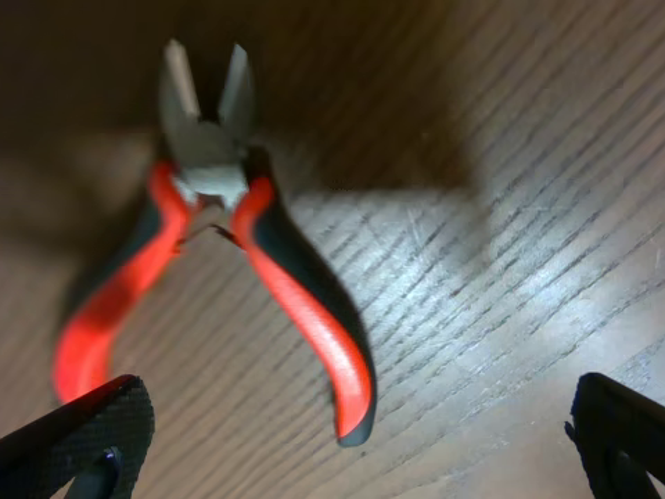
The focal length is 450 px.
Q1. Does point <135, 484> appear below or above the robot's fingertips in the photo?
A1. below

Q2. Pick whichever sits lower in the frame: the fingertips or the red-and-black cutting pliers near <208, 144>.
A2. the fingertips

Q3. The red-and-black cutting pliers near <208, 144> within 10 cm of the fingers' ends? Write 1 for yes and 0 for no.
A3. 1

